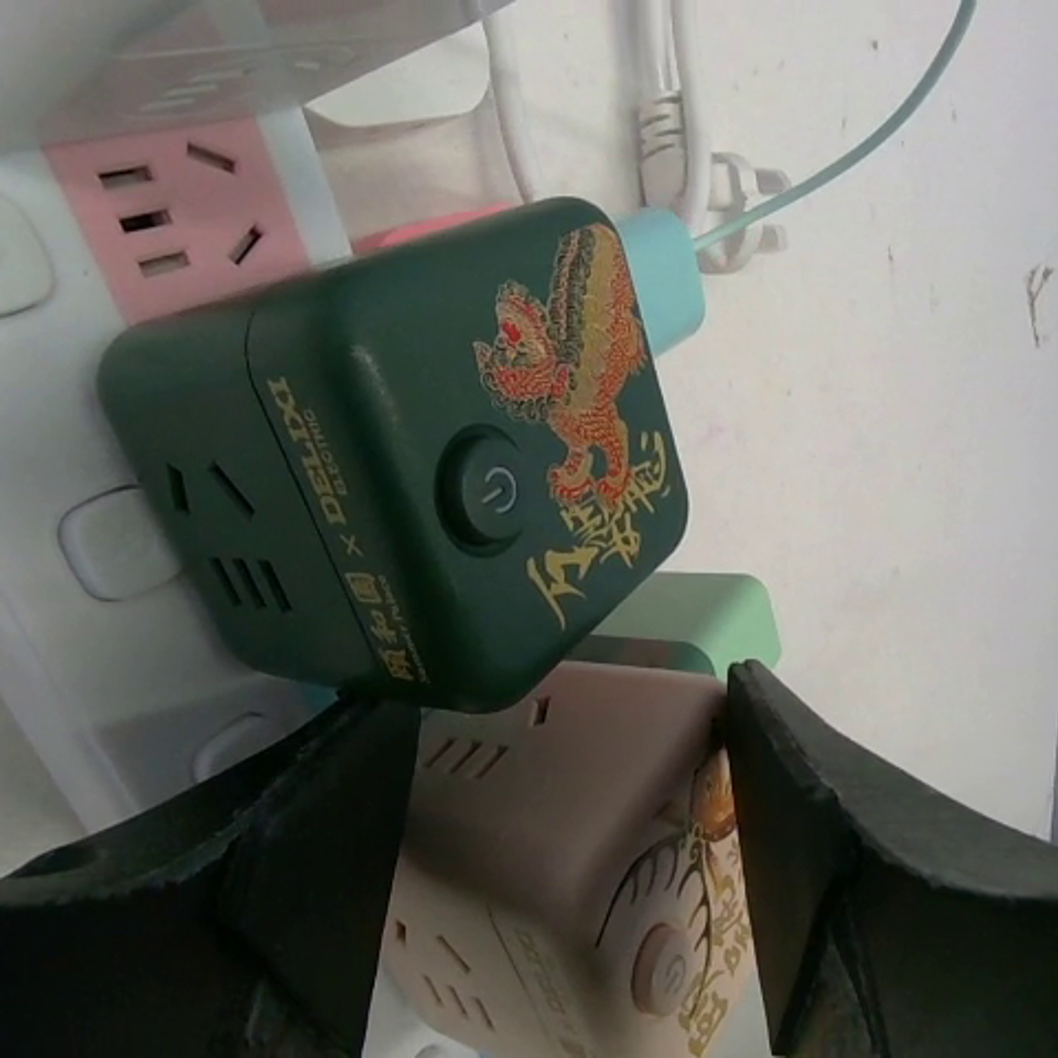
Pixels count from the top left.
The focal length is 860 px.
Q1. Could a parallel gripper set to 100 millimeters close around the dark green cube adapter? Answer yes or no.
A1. Yes.

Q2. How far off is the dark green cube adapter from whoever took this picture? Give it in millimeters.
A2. 96

